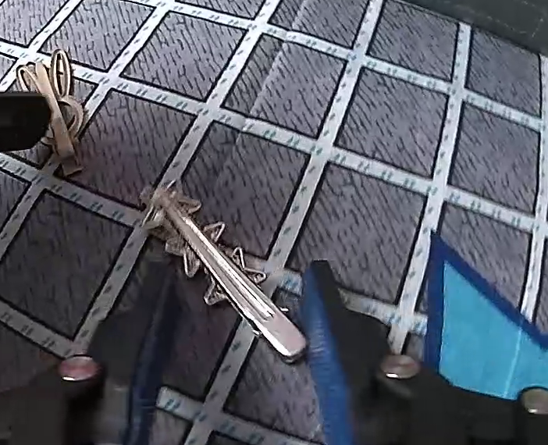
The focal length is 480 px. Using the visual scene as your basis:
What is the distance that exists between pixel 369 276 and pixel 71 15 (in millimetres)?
152

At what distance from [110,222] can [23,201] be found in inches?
1.22

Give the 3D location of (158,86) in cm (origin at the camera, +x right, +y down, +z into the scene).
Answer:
(-4.0, -4.6, 15.7)

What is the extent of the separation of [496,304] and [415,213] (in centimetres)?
3.8

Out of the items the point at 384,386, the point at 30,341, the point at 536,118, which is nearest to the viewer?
the point at 384,386

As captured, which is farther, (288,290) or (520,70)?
(520,70)

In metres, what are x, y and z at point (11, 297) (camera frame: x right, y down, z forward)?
(-0.076, 0.024, 0.126)

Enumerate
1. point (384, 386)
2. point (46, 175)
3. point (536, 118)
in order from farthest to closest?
point (536, 118)
point (46, 175)
point (384, 386)

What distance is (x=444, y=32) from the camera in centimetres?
17.7

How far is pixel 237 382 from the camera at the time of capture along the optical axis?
12.2 centimetres

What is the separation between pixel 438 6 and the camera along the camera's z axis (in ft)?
0.584

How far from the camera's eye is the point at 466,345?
5.08 inches

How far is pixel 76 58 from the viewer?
0.161 m

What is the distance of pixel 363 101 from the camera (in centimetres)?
15.9

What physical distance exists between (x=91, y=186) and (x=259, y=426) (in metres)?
0.087

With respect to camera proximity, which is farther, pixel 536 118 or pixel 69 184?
pixel 536 118

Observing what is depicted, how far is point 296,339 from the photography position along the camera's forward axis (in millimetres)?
125

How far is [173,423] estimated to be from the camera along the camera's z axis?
0.383ft

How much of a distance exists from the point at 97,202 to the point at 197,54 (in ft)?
0.215

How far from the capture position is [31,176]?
0.463 ft

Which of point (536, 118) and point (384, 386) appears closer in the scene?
point (384, 386)

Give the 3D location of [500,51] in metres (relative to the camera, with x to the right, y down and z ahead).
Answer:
(0.096, -0.068, 0.175)
